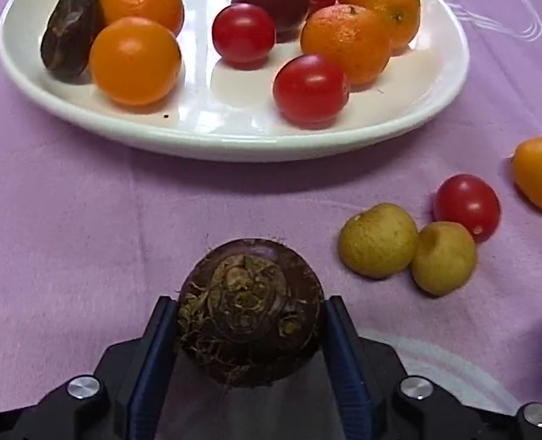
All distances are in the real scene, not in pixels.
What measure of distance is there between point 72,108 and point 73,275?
0.060m

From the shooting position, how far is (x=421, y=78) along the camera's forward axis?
7.87 inches

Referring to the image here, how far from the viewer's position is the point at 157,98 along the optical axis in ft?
0.548

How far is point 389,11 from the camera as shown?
19.8 cm

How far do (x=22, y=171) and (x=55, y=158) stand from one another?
1.6 cm

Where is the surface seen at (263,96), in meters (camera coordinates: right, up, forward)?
(-0.003, 0.057, 0.189)

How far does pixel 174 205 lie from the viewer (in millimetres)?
158

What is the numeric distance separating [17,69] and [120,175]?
64 millimetres

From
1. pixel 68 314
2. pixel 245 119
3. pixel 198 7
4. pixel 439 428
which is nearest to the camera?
pixel 439 428

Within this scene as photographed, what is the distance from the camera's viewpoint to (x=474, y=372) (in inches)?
5.36

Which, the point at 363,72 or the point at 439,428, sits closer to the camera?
the point at 439,428

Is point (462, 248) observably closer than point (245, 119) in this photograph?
Yes

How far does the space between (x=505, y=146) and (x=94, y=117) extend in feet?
0.669

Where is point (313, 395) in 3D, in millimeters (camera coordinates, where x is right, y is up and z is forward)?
(14, -57, 127)

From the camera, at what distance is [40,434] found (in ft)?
0.202

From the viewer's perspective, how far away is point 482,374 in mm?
136

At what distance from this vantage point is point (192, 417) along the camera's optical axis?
0.119 metres

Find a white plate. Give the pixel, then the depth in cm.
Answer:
(228, 149), 13.4 cm
